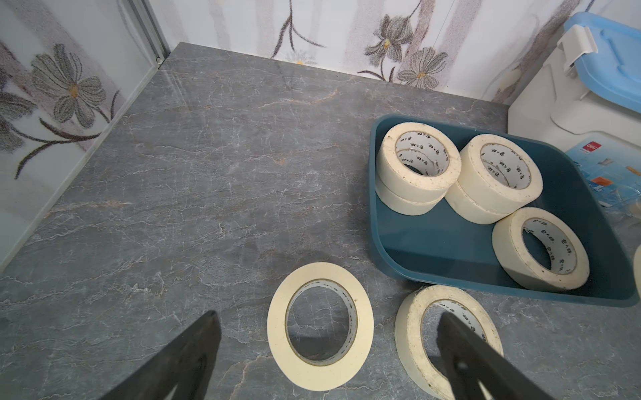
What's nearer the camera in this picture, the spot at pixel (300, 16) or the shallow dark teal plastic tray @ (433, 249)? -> the shallow dark teal plastic tray @ (433, 249)
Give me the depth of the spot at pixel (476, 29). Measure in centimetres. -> ~44.9 centimetres
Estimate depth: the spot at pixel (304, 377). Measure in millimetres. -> ~216 millimetres
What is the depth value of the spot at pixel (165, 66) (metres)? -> ~0.452 metres
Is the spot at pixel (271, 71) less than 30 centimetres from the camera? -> no
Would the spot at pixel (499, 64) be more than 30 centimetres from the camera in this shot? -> yes
